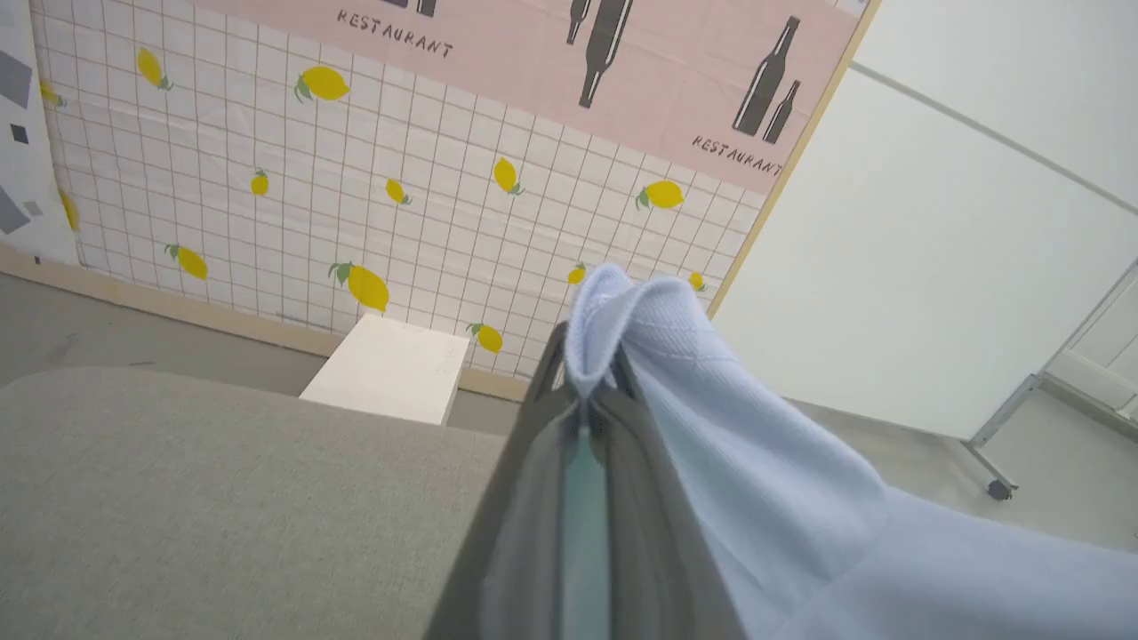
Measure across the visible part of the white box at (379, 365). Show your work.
Actual size ≈ 22.7 cm
Edge pixels: (332, 354), (457, 385)
Size in the image = √((457 − 332)² + (385 − 354)²) = 129 px
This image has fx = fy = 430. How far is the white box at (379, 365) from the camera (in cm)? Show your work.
Depth = focal length × actual size ÷ size in the image = 430 × 22.7 ÷ 129 = 75.7 cm
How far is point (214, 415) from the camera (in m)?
0.367
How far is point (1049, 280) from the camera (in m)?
1.080
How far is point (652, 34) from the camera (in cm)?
65.5
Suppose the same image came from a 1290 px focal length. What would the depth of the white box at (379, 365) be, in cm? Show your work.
Depth = focal length × actual size ÷ size in the image = 1290 × 22.7 ÷ 129 = 227.0 cm
